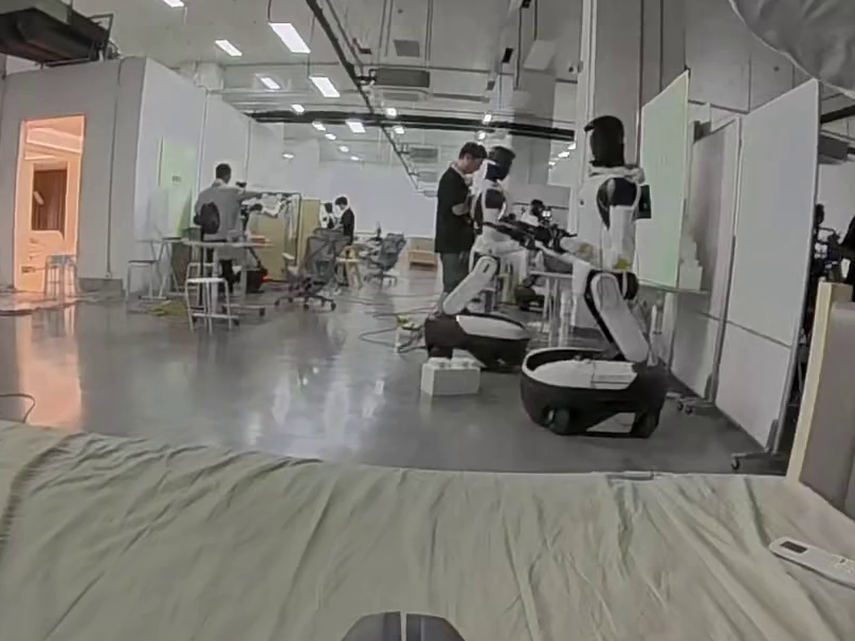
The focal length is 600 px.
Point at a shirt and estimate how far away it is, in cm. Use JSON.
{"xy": [454, 231], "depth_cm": 456.8}
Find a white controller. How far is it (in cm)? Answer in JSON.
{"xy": [842, 569], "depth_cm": 64.2}
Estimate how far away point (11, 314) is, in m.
5.16
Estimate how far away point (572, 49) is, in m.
6.54
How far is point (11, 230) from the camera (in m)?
6.25
